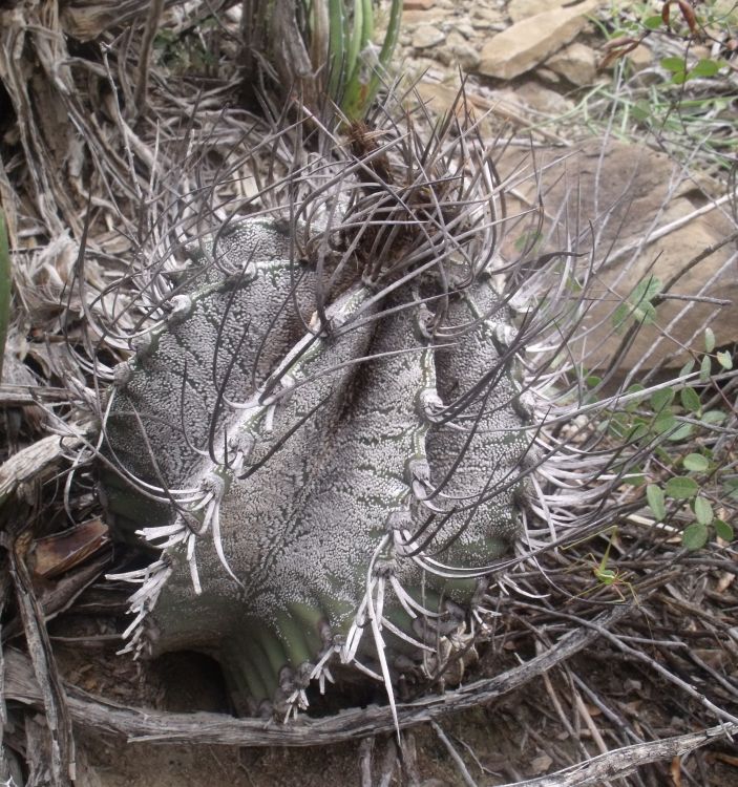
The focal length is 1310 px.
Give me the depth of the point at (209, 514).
414 mm

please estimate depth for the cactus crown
452 mm

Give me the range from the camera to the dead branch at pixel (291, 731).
474 mm

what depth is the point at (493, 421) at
456 mm

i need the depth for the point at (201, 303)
446 mm

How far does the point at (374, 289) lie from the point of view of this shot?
441 mm

